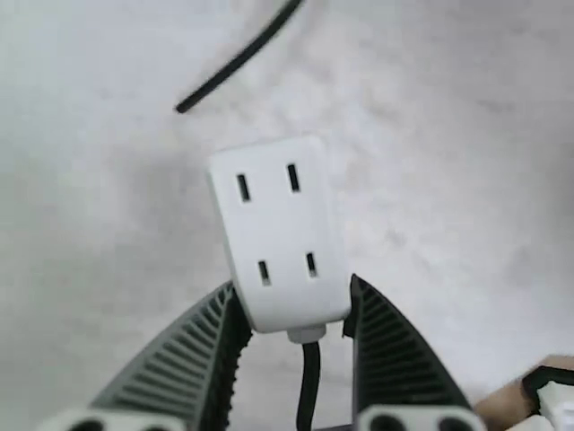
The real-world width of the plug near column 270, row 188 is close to 3 centimetres.
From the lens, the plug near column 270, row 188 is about 9 centimetres away.
